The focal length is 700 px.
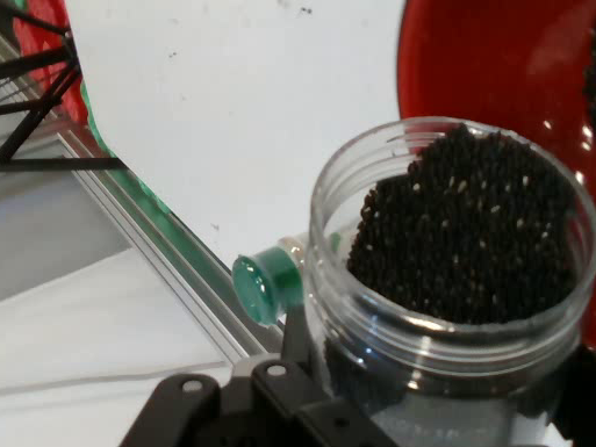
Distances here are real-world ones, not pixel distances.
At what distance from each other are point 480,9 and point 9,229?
98.1cm

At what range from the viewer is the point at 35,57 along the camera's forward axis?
94.7 cm

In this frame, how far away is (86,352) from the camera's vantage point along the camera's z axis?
0.87 m

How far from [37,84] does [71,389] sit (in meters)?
0.68

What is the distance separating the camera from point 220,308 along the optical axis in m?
0.81

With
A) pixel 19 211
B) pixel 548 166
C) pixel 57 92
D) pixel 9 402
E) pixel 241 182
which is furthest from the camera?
pixel 19 211

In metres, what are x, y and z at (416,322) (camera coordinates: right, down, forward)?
(0.022, 0.019, 0.133)

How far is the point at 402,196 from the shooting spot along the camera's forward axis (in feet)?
0.56

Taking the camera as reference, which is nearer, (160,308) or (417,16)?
(417,16)

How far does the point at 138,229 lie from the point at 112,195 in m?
0.10

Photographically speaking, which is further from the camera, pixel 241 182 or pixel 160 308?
pixel 160 308

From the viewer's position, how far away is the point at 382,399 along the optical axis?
0.14m

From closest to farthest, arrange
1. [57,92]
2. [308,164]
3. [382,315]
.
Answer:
[382,315]
[308,164]
[57,92]

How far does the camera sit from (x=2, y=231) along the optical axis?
3.528 ft

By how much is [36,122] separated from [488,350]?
0.86 m

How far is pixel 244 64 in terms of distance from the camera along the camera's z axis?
1.598ft

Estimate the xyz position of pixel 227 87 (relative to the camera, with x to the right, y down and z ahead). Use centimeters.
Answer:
(-5.3, -10.2, 52.3)

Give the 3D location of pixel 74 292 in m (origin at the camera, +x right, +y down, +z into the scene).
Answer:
(-0.305, 0.094, 0.962)

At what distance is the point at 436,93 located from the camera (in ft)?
0.86

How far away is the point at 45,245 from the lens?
1.04m

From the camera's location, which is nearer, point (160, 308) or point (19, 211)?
point (160, 308)

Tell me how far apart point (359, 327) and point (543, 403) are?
0.132ft

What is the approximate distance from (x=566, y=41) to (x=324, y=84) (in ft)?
0.58
